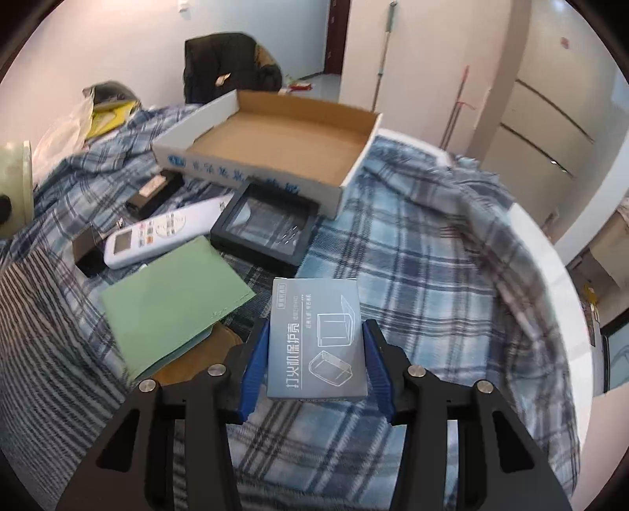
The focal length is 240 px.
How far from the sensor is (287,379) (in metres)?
0.101

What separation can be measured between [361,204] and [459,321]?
5.59 inches

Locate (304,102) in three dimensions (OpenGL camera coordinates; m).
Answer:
(-0.013, 0.231, -0.293)

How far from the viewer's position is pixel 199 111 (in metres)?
0.263

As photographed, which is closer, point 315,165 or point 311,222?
point 311,222

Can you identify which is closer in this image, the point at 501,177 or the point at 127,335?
the point at 127,335

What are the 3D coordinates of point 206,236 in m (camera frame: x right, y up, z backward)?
(-0.090, 0.022, -0.189)

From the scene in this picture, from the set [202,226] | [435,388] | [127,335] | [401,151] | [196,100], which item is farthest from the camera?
[196,100]

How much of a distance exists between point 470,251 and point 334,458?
0.213 metres

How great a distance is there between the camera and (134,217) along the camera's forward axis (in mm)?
202

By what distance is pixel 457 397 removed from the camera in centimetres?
6.3

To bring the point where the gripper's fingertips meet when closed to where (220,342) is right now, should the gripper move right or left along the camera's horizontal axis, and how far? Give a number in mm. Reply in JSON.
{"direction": "left", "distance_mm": 55}

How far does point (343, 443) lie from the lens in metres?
0.114

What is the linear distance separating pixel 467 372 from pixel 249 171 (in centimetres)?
24.3

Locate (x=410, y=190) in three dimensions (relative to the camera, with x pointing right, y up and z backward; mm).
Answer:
(107, 79, -243)

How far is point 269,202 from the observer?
0.193 meters

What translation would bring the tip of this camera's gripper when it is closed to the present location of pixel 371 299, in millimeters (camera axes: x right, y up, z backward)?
(42, 9, -44)

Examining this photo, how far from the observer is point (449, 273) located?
19.0cm

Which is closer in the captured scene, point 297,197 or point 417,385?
point 417,385

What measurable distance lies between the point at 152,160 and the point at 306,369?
1.100 feet

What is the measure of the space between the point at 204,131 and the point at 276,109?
11.4cm

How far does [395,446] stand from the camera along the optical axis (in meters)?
0.112

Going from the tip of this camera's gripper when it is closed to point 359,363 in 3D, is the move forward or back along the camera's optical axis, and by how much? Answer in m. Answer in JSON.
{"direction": "back", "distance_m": 0.024}

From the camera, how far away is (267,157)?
263mm

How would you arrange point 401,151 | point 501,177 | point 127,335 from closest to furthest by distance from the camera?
point 127,335 → point 401,151 → point 501,177

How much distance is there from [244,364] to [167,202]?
0.698ft

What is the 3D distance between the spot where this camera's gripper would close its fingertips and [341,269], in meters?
0.069
